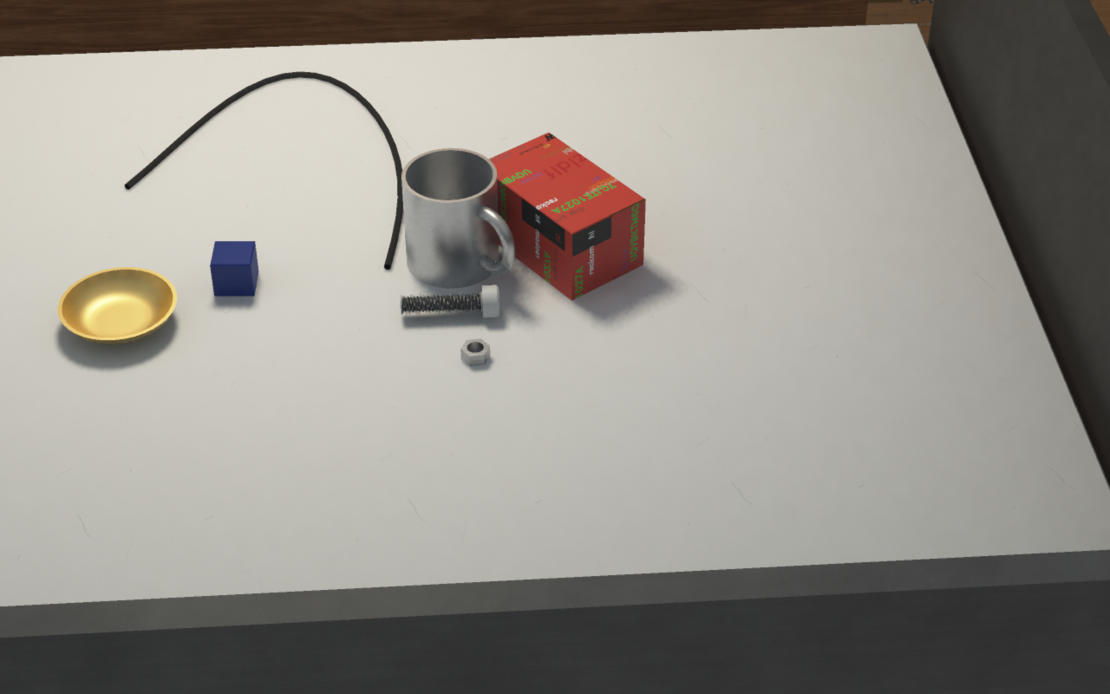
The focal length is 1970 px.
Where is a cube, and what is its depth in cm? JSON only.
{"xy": [234, 268], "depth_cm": 151.5}
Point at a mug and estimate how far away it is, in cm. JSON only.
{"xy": [455, 226], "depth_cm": 150.4}
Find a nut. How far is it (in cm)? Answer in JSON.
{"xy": [473, 348], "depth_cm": 147.8}
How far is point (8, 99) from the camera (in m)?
1.75
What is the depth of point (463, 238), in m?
1.51
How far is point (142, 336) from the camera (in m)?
1.47
